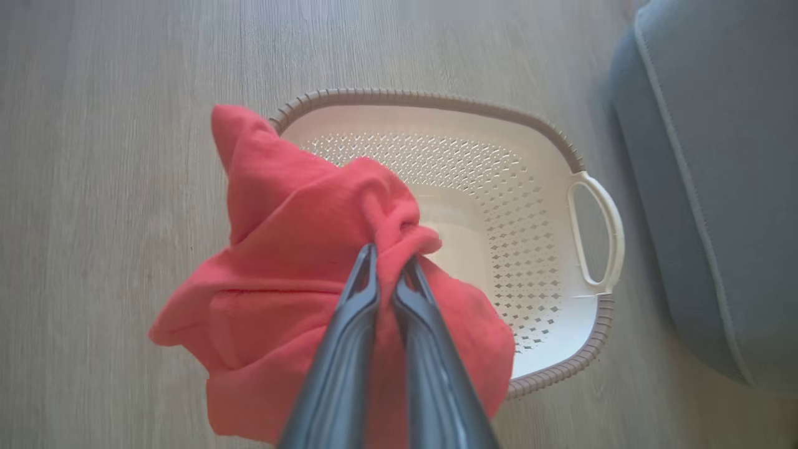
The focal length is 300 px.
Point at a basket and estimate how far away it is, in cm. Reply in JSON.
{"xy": [489, 167], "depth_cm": 34.2}
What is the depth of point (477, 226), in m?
0.402
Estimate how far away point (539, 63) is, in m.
0.529
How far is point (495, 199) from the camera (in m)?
0.375
